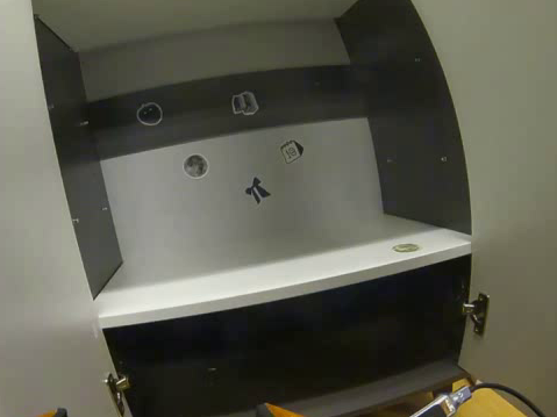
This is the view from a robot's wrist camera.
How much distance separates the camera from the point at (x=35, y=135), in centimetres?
29.8 cm

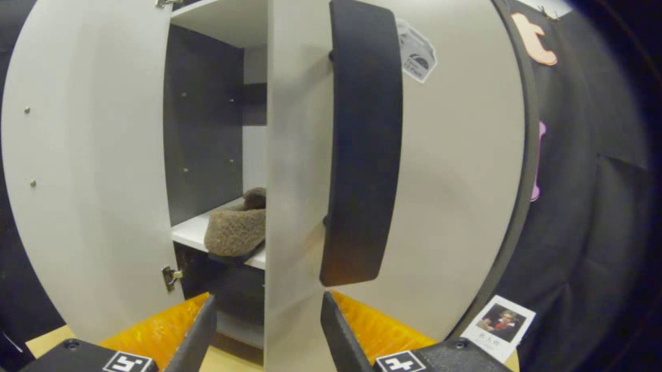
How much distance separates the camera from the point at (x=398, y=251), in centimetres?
22.1 cm

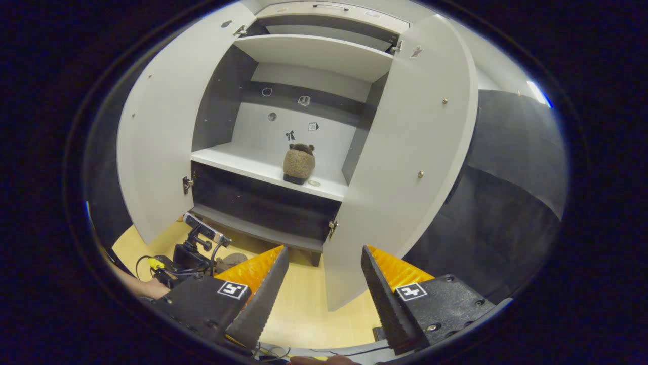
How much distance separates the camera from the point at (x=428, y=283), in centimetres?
6.2 cm

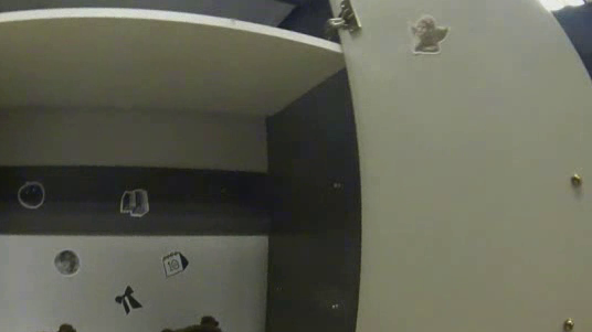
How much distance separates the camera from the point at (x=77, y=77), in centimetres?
37.3 cm

